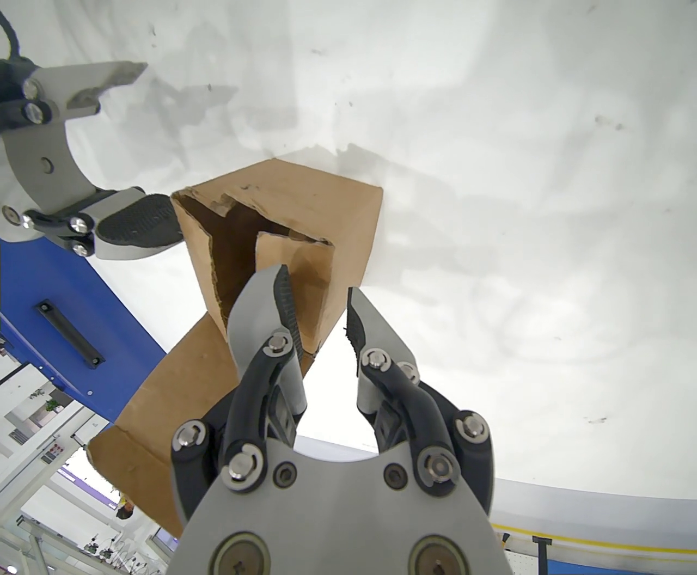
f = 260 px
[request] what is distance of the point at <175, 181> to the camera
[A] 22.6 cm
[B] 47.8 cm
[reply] A
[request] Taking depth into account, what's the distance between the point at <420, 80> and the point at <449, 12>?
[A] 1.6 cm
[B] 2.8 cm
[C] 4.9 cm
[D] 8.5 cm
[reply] B
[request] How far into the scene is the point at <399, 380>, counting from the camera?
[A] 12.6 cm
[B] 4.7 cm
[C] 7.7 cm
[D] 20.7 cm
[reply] C
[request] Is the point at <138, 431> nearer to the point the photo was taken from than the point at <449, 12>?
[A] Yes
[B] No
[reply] B
